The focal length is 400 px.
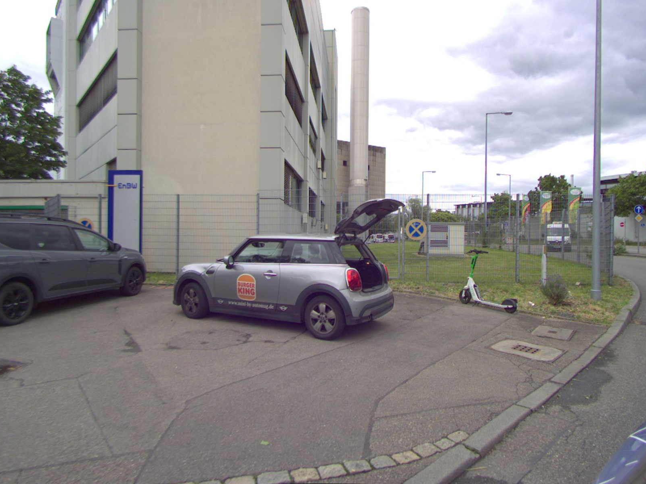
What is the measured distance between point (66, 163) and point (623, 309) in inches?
976

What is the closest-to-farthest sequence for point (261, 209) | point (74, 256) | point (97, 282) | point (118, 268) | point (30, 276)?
point (30, 276) → point (74, 256) → point (97, 282) → point (118, 268) → point (261, 209)

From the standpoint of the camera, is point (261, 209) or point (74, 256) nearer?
point (74, 256)

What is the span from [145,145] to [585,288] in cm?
1419

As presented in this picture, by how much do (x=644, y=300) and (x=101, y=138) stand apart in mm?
19347

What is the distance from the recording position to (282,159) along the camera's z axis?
15.2 metres

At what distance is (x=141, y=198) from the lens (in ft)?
46.0

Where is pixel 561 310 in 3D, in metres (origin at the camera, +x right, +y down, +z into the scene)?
(4.55, 1.26, 7.70)

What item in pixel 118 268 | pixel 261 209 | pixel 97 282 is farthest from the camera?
pixel 261 209

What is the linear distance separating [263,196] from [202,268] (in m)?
7.03

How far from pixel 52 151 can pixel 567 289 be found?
3571 cm

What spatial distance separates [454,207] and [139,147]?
35.2ft

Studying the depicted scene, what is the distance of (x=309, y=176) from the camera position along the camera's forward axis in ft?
70.1

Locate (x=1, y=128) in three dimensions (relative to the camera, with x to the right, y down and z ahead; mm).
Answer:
(-21049, -7157, 26013)

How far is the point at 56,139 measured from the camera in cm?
3082

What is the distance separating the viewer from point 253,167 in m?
13.7

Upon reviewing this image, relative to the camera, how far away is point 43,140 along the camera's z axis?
90.6 ft

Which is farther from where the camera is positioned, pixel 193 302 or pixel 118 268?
pixel 118 268

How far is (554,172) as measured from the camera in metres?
65.4

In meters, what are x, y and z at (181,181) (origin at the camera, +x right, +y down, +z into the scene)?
(-4.93, -2.03, 13.95)

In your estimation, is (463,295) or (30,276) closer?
(30,276)

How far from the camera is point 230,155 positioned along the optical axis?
13.8 m

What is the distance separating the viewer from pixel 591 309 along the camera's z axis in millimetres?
7634
